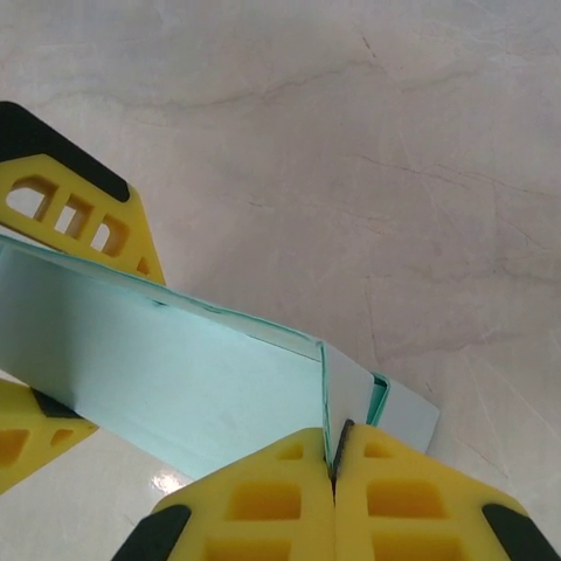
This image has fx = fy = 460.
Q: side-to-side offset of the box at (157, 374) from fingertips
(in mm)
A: Left 48 millimetres.
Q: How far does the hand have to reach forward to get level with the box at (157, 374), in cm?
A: Approximately 3.4 centimetres.
